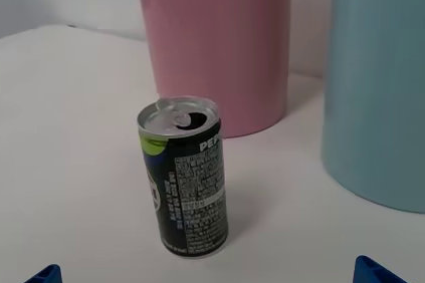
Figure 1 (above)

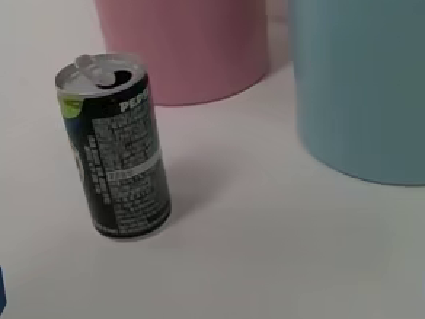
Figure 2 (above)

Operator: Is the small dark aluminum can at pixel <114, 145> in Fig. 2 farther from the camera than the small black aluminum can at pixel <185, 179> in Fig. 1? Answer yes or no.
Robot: yes
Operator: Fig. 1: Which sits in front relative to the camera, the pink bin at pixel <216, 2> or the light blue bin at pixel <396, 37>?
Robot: light blue bin
